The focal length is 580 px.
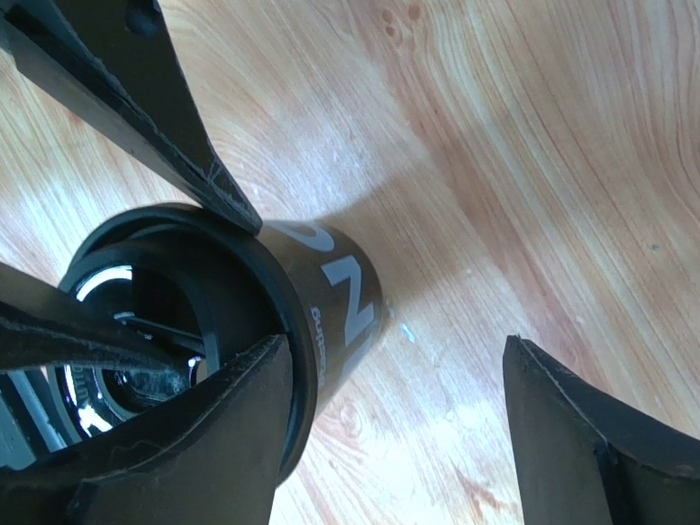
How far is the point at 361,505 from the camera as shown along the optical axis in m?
0.266

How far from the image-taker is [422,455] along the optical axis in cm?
24.8

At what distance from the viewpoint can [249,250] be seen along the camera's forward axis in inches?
6.03

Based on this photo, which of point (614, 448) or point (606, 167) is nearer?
point (614, 448)

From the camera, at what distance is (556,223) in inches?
8.25

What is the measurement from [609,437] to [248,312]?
9.5 cm

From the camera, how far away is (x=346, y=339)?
0.190 m

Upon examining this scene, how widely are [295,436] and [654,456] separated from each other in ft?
0.333

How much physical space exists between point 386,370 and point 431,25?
0.140 meters

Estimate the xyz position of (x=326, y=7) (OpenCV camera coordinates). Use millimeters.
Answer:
(-9, -101, 234)

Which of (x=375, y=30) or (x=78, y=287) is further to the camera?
(x=375, y=30)

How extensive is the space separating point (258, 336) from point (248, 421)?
0.043 meters

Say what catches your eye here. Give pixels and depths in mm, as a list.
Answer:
- bare wood-grain tabletop [666,157]: 191 mm

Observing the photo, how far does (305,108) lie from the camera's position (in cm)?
24.5

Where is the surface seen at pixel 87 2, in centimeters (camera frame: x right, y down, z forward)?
(-3.7, -3.7, 8.5)

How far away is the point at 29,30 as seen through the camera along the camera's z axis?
0.092 m

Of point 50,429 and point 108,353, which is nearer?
point 108,353

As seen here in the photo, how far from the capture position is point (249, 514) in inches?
4.20
